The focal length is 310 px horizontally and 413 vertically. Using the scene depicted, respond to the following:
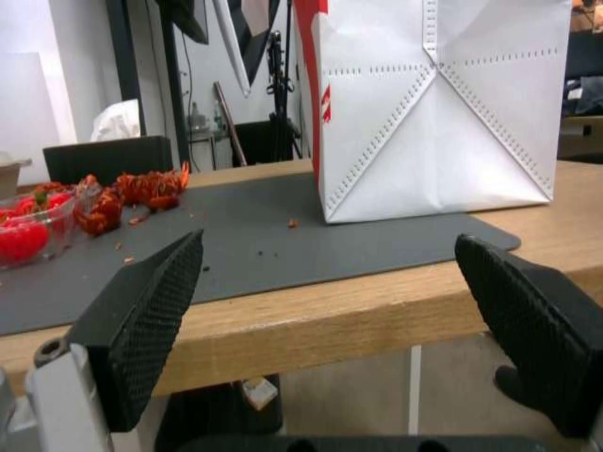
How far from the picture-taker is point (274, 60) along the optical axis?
2.02 meters

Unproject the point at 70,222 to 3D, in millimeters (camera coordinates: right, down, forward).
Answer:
(-226, -4, 296)

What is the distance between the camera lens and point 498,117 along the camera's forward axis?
0.25 meters

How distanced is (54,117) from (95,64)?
0.670 feet

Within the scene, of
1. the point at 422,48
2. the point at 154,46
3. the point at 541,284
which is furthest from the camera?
the point at 154,46

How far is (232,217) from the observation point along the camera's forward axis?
338mm

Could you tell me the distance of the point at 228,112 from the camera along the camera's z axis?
2.58 m

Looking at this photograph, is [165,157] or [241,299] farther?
[165,157]

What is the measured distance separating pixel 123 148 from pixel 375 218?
611mm

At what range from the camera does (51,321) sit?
17.8cm

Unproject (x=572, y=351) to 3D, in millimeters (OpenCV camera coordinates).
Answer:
(62, 21, 70)

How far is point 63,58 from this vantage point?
701 mm

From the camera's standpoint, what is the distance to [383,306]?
15.8cm

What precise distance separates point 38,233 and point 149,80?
88.0cm

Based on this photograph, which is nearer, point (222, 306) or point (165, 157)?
point (222, 306)

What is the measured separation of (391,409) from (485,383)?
0.43 m

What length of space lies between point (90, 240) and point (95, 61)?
2.307 ft

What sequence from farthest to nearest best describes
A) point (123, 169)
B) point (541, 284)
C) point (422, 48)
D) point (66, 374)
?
point (123, 169) → point (422, 48) → point (541, 284) → point (66, 374)

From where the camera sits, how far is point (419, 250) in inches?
8.26

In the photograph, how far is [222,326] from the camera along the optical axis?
15.7 centimetres

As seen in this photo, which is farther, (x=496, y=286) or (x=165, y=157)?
(x=165, y=157)

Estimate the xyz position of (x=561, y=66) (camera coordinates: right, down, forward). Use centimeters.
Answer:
(20.7, -9.7, 24.1)

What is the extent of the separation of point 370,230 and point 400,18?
13.0 centimetres
